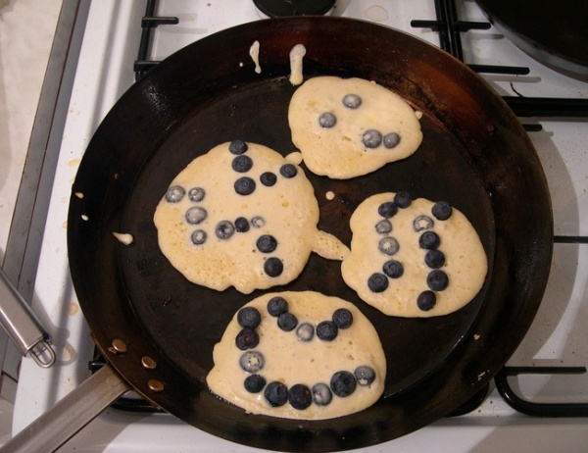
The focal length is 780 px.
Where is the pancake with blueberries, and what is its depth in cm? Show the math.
Location: (242, 219)
Edges: (156, 211), (348, 250)
Apparent size = √((348 − 156)² + (250 − 211)²) = 196 px
Actual size ≈ 12.2 cm
Distance from the camera = focal length × actual size / apparent size = 780 × 12.2 / 196 = 48.6 cm
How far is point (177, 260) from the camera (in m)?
0.48
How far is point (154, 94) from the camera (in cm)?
50.2
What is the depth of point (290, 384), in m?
0.45
